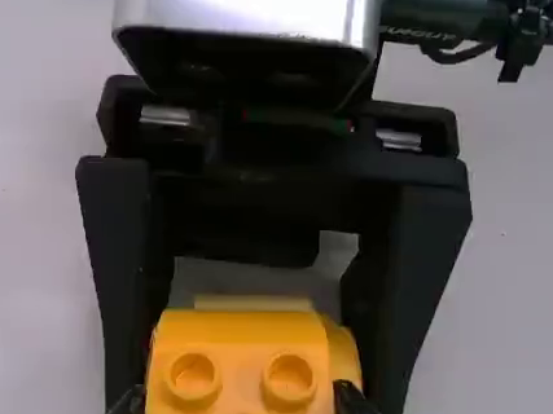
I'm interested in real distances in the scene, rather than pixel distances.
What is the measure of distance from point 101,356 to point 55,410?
0.02 m

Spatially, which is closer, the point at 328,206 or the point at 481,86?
the point at 328,206

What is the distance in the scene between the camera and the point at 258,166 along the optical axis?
136mm

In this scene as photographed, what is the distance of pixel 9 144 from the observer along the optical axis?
241mm

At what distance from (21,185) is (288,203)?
134 mm

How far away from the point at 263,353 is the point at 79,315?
106 mm

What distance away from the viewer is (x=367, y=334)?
142 mm

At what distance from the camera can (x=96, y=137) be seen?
250 mm

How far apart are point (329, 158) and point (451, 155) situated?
0.04m

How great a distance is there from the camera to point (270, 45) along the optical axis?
91 mm

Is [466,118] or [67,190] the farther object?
[466,118]

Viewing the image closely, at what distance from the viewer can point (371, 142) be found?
138mm

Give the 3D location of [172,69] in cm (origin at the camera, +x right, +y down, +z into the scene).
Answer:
(-2.2, -2.9, 10.8)

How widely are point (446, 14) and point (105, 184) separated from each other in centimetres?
9.4

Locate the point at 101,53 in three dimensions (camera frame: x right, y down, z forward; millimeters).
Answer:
(-111, -97, 315)

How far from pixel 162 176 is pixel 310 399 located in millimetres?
82

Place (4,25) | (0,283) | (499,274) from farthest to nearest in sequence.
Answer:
(4,25) > (499,274) > (0,283)

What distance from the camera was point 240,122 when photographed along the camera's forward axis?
5.39 inches

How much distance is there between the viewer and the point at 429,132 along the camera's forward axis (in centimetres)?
14.8

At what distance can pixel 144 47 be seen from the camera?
9.7cm

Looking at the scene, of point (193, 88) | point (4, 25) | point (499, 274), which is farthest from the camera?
point (4, 25)

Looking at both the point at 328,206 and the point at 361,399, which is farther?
the point at 328,206

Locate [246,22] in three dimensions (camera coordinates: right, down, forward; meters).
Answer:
(-0.005, -0.031, 0.087)
